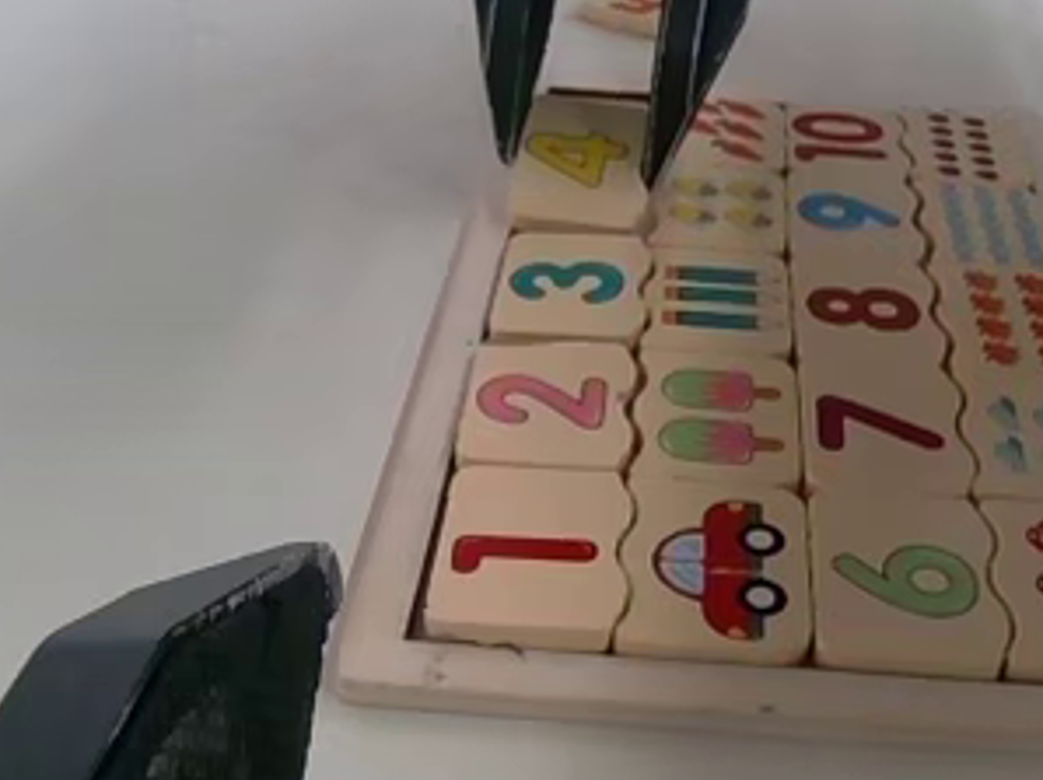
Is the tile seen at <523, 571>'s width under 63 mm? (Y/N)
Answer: Y
